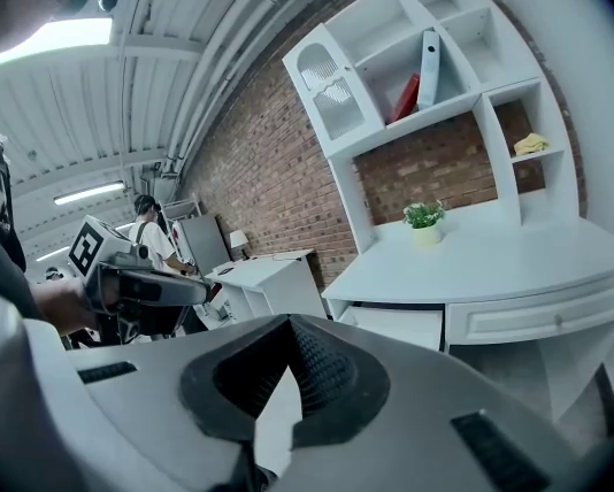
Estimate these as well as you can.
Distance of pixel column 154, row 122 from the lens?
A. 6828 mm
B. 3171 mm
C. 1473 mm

C

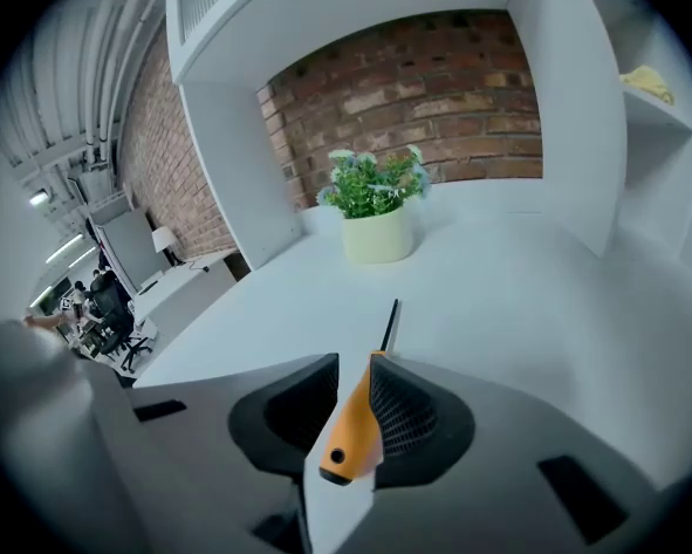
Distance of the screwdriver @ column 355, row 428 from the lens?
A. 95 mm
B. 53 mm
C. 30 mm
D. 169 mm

A

